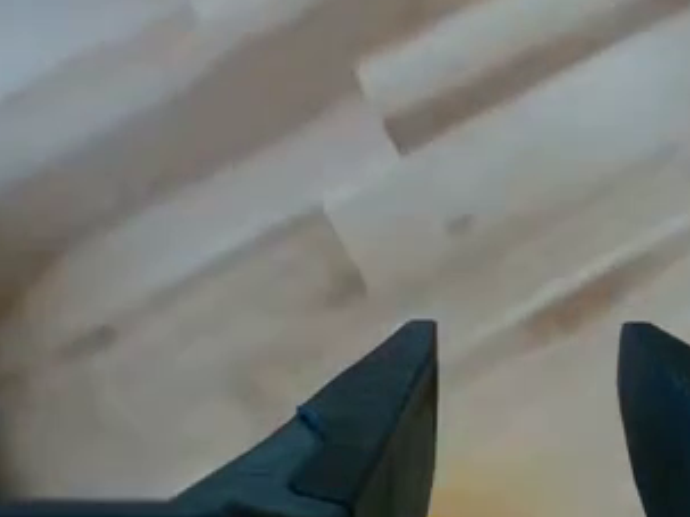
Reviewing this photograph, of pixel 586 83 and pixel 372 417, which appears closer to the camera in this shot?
pixel 372 417

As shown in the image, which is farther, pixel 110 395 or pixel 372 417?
pixel 110 395

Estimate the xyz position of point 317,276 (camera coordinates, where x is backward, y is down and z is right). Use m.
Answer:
(-0.336, 0.008, -0.011)

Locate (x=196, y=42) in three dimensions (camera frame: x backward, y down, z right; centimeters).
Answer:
(-32.8, -9.3, -6.2)

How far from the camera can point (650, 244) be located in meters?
0.321

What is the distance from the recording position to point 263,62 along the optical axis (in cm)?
32.6

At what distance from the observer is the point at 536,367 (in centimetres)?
33.0

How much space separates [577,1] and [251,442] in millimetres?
247

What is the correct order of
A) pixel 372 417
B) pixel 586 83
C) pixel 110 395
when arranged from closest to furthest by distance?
pixel 372 417
pixel 586 83
pixel 110 395

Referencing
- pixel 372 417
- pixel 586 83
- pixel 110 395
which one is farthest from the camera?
pixel 110 395

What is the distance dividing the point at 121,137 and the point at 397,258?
5.14 inches

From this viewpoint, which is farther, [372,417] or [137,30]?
[137,30]

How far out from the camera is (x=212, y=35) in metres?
0.327

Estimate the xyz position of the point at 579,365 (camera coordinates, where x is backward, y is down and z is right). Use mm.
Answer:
(-329, 49, 108)

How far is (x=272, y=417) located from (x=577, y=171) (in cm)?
17.7

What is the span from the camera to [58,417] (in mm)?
351

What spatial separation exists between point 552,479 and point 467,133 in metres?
0.164

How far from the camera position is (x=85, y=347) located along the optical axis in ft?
1.141

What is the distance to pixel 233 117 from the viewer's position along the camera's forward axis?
0.329 m

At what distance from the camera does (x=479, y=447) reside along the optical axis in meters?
0.336

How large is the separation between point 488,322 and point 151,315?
0.149 metres

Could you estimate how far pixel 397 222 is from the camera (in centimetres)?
32.9

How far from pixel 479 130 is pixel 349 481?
0.277m
